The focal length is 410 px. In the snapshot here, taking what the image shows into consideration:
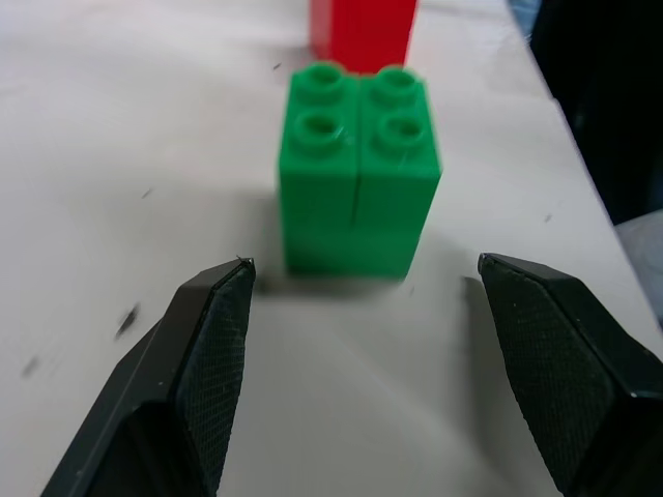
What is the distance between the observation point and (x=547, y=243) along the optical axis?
112mm

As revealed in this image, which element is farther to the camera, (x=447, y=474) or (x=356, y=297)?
(x=356, y=297)

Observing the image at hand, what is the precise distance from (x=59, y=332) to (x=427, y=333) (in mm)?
82

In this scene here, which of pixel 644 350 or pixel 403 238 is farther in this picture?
pixel 403 238

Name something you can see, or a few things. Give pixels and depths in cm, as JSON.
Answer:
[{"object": "red cube", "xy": [362, 31], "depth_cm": 13.3}, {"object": "green cube", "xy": [352, 171], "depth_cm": 7.7}]

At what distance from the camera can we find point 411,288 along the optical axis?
10.1cm

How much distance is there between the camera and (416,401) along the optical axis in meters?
0.085

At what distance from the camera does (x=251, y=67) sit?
154mm

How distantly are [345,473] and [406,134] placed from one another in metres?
0.067

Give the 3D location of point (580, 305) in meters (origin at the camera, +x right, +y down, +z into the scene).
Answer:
(0.043, 0.010, 0.069)

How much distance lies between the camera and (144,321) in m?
0.091

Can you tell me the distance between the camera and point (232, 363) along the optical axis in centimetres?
8.0

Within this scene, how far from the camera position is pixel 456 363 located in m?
0.089

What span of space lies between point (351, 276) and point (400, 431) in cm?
3.7

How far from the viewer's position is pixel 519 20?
19.9 cm

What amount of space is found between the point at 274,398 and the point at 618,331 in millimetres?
63

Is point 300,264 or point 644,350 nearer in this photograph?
point 644,350

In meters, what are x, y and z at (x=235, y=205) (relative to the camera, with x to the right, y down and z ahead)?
(-0.026, -0.012, 0.113)
